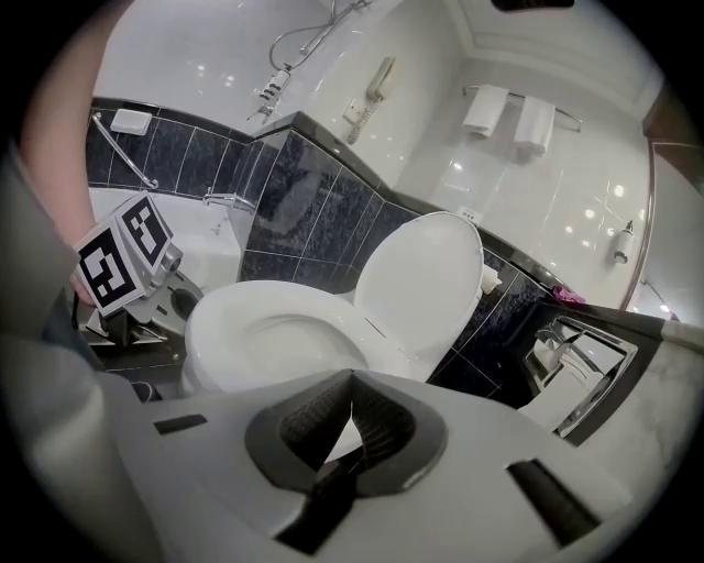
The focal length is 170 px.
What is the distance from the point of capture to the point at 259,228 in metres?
0.489

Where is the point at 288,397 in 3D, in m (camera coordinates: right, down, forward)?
(-0.031, 0.053, 0.069)

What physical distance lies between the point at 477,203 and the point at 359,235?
1.868ft

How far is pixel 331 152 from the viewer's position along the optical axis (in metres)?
0.480

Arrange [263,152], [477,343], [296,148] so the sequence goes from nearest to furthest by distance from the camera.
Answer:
[296,148], [263,152], [477,343]

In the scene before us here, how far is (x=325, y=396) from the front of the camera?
80mm

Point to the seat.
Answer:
(235,315)

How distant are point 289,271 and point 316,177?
1.265ft

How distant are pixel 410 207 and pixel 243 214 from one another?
72.6cm

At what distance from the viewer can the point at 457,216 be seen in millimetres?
454

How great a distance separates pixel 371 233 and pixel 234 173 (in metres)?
0.933

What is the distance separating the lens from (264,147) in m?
0.468

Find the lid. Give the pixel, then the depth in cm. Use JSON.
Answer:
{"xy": [424, 293], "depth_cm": 47.5}

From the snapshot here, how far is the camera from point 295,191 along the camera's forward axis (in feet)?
1.631

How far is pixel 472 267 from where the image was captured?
41.0 cm

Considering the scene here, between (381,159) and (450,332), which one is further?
(381,159)

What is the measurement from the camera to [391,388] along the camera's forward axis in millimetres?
82

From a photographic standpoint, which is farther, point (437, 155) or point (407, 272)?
point (437, 155)

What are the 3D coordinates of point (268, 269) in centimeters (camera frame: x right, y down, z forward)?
(-33.2, -6.8, 60.8)
